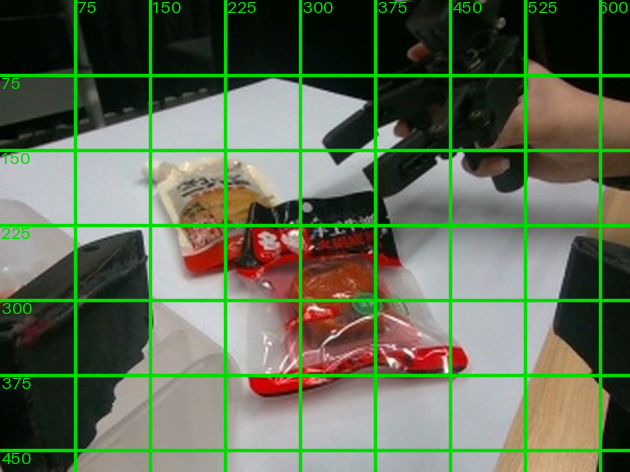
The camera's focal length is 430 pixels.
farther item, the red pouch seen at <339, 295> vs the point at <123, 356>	the red pouch seen at <339, 295>
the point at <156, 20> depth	225.6cm
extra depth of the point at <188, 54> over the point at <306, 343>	150.4cm
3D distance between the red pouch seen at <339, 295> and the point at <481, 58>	17.1cm
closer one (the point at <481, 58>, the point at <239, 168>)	the point at <481, 58>
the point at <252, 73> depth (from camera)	158.0cm
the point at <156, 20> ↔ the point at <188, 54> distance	74.1cm
